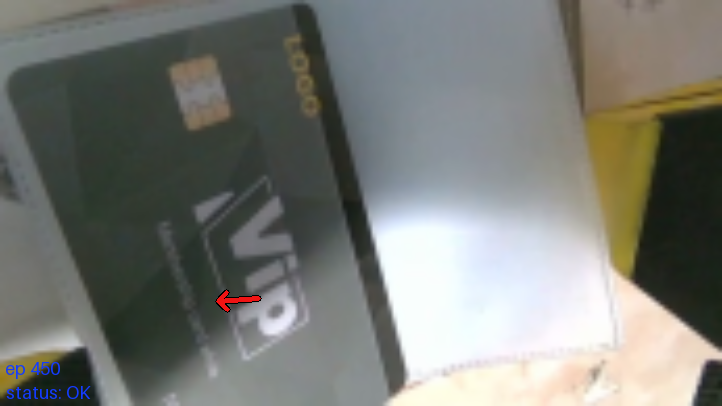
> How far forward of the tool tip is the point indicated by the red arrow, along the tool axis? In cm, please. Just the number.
1.8
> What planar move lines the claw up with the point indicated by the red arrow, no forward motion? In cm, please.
3.2 to the left; 0.2 up
